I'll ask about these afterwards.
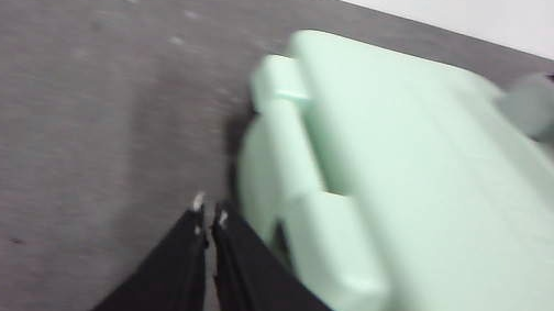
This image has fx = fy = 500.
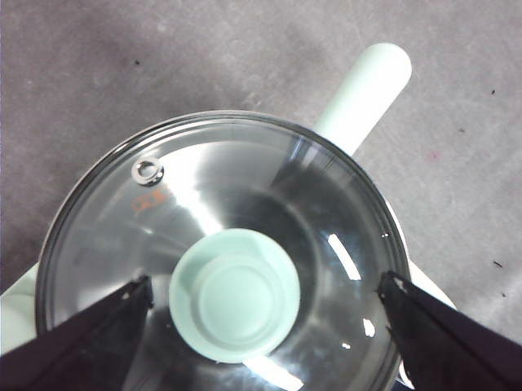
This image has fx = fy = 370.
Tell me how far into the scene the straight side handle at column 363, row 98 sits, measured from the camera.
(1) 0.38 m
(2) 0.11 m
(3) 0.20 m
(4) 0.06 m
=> (3) 0.20 m
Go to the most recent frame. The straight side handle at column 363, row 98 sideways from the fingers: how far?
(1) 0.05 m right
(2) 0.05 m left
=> (1) 0.05 m right
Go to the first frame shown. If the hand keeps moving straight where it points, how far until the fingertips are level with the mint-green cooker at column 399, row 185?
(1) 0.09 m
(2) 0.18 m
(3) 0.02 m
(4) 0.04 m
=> (1) 0.09 m
